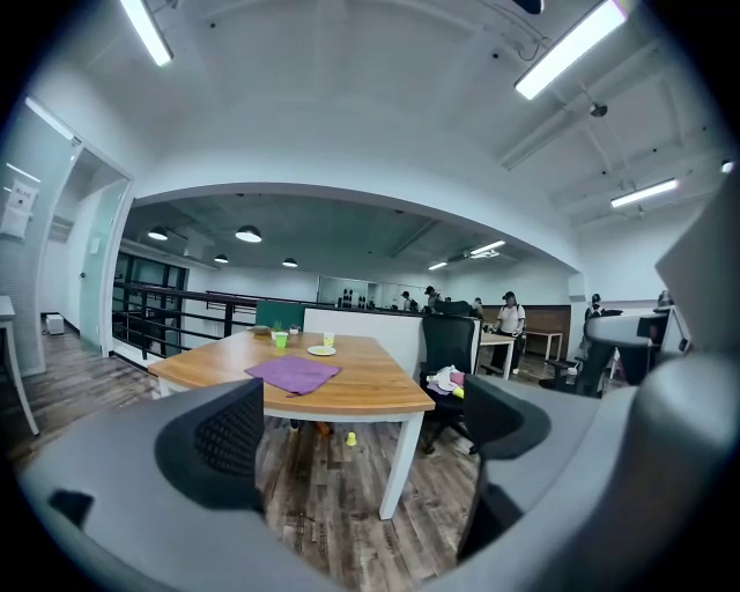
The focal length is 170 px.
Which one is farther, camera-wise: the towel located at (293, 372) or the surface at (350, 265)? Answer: the surface at (350, 265)
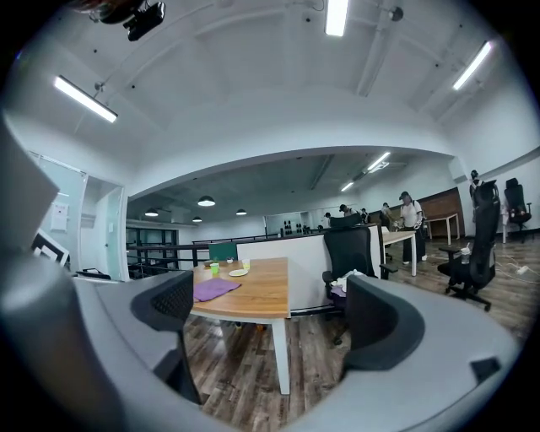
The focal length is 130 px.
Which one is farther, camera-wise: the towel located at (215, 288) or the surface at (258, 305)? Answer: the towel located at (215, 288)
